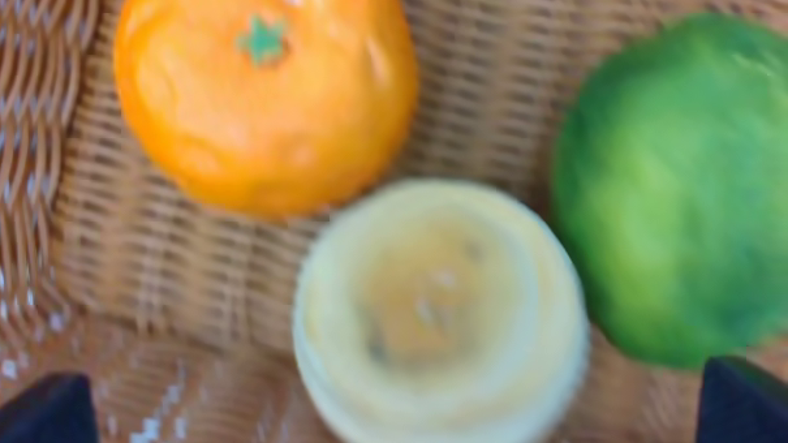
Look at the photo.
In the wrist camera view, aligning the jaws with the wicker seen at 502,17 takes a move of 3 cm right and 4 cm up.
Depth-wise, along the approach, the wicker seen at 502,17 lies in front of the fingers by 13 cm.
